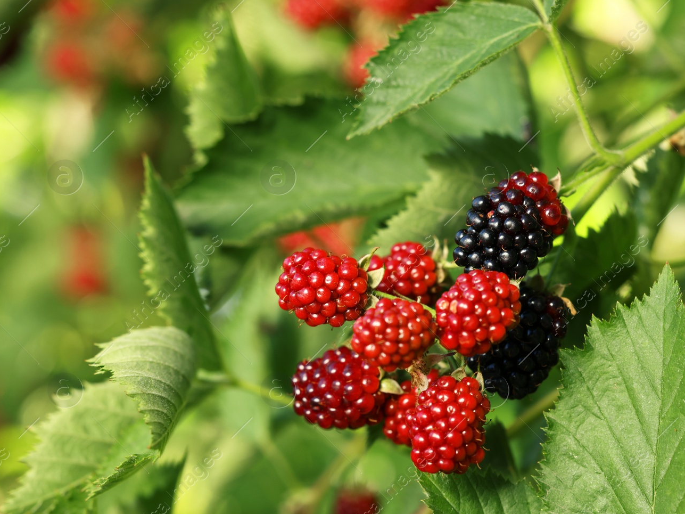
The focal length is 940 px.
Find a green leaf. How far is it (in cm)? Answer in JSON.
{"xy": [302, 174], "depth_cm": 25.7}
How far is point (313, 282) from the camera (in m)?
0.179
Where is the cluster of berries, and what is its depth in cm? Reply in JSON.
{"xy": [411, 327], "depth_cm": 17.4}
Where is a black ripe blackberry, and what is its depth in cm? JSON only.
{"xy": [525, 347], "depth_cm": 17.8}
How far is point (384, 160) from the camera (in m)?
0.252
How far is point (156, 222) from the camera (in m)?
0.230
